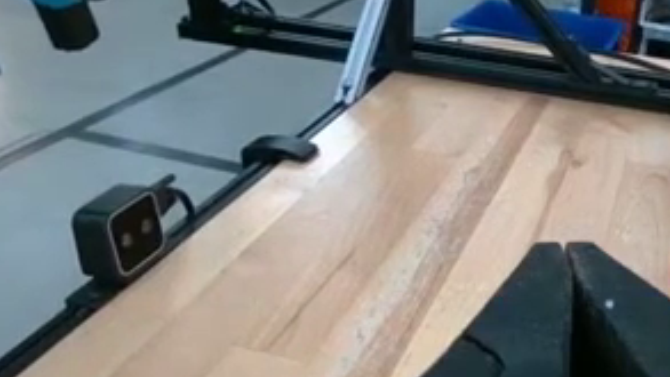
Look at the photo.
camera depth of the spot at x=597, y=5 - 2786 mm.
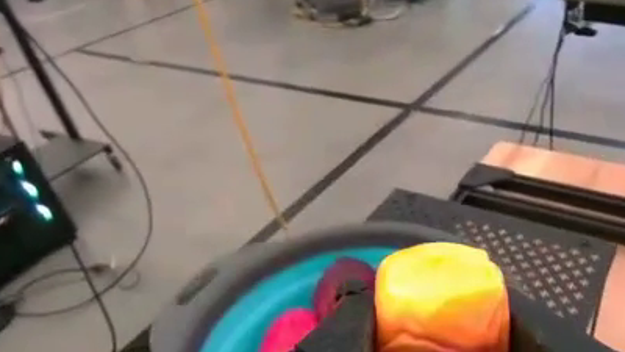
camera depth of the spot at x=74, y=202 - 2723 mm.
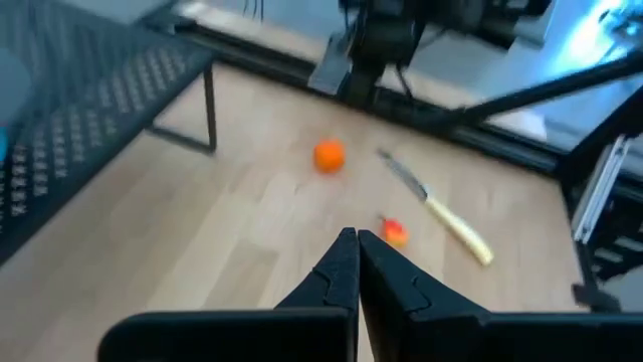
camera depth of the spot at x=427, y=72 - 656 mm.
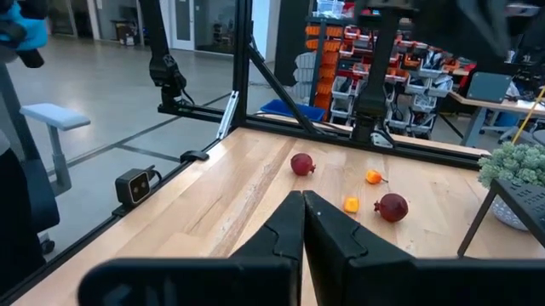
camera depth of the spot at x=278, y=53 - 4717 mm.
